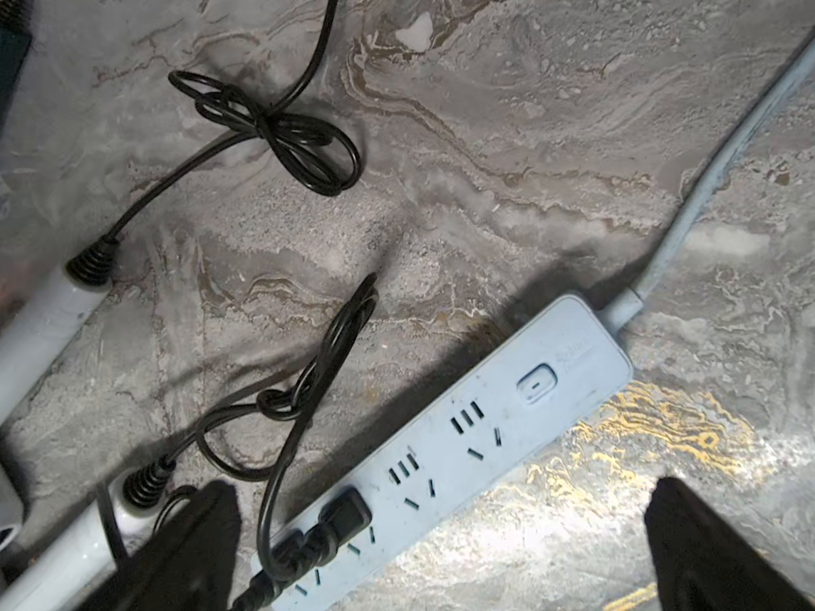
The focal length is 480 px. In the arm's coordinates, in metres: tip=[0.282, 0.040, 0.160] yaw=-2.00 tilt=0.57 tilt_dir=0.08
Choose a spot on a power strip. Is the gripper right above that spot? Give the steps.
Power strip: pixel (556, 371)
Going straight down, the gripper lands at: (533, 367)
Gap right in the picture ≈ 0.010 m
Gap up in the picture ≈ -0.001 m
Picture right, in the arm's axes = (cos(yaw), sin(yaw)) = (cos(-2.00), sin(-2.00)) = (-0.416, -0.909)
Picture up, in the arm's axes = (-sin(yaw), cos(yaw)) = (0.909, -0.416)
Move = gap right * picture right + gap up * picture up = 0.010 * (-0.416, -0.909) + (-0.001) * (0.909, -0.416) = (-0.005, -0.009) m
Goal = tip + move = (0.282, 0.040) + (-0.005, -0.009) = (0.277, 0.031) m
Length of the move = sqrt((-0.005)^2 + (-0.009)^2) = 0.010 m
Lined up (within 0.02 m)? 0.010 < 0.02, so yes
